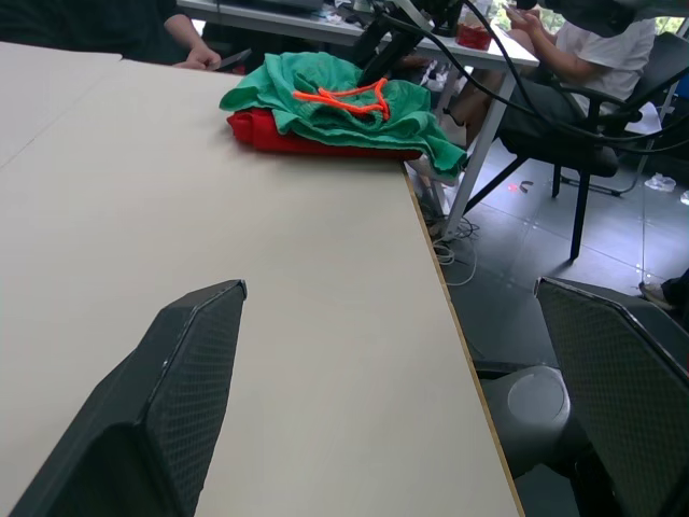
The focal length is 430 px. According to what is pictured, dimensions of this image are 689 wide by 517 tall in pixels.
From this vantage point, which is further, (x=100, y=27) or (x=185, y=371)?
(x=100, y=27)

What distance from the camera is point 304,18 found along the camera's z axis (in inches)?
36.39

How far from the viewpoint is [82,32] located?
2.888 ft

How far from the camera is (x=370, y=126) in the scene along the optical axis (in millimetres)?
456

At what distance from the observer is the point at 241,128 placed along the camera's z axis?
0.435 metres

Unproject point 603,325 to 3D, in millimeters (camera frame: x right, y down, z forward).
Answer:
(48, 12, 76)

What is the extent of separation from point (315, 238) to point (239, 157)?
13.8 centimetres

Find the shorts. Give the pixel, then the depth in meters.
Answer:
(345, 102), 0.459 meters

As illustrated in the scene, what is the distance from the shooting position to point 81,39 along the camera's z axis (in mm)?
883

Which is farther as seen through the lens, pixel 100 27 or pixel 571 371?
pixel 100 27

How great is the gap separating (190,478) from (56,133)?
45.1 cm

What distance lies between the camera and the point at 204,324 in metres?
0.075

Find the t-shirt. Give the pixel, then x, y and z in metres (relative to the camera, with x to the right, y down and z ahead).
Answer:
[290,138], at (-0.055, -0.124, 0.439)

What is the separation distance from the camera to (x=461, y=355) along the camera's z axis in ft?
0.917

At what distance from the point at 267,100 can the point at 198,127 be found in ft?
0.266

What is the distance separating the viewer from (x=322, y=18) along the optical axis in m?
0.934

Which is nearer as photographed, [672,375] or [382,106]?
[672,375]

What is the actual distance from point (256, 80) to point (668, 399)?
0.486m

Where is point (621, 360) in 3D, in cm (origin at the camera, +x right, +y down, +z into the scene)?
(4.8, 1.7, 7.1)
